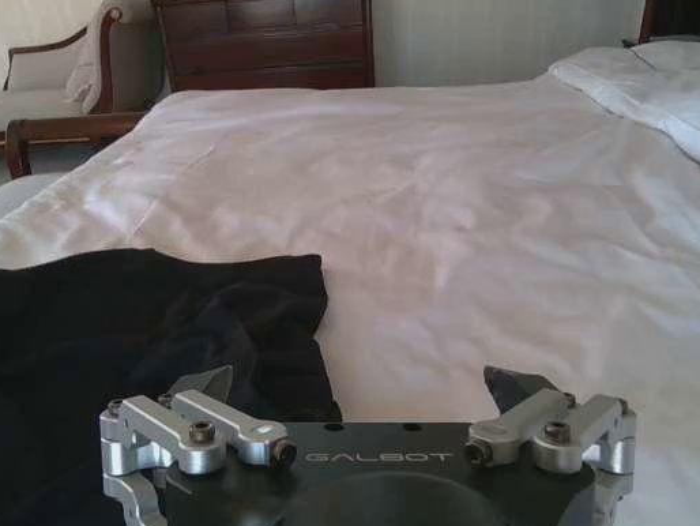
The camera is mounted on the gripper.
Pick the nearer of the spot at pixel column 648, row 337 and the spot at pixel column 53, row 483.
That's the spot at pixel column 53, row 483.
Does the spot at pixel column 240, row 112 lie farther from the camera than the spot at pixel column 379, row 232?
yes
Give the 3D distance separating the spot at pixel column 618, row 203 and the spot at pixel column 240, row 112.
They're about 86.8 centimetres apart.
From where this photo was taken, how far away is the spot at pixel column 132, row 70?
It's roughly 286.0 centimetres from the lens.
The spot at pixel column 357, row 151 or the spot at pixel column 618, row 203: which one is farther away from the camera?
The spot at pixel column 357, row 151.
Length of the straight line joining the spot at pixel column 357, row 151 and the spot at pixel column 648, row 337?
Best guess: 59.0 centimetres.
